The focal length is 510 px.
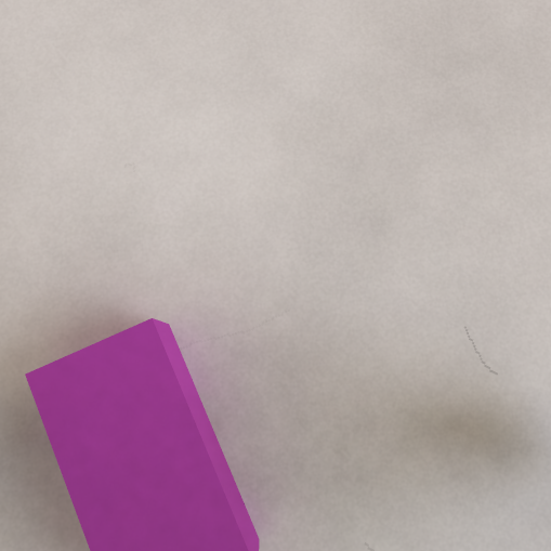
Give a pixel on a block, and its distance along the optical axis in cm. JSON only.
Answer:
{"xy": [143, 459], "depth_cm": 8.2}

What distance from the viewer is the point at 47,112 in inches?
4.21

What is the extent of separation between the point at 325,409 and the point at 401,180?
1.94 inches

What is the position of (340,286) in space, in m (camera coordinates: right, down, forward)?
(0.013, 0.002, 0.102)

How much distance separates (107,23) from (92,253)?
0.168 ft

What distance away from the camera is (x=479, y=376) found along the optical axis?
0.326 ft

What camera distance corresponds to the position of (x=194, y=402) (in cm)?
9.0

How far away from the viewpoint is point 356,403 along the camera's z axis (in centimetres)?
9.8

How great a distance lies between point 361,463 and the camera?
0.096m

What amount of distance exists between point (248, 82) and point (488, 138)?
5.3 cm

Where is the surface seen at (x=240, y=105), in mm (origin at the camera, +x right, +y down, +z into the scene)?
(-7, -36, 108)

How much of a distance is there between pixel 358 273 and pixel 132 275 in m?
0.045

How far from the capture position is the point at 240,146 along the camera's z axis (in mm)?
106

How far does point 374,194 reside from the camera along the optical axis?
105 mm

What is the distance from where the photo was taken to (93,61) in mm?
109
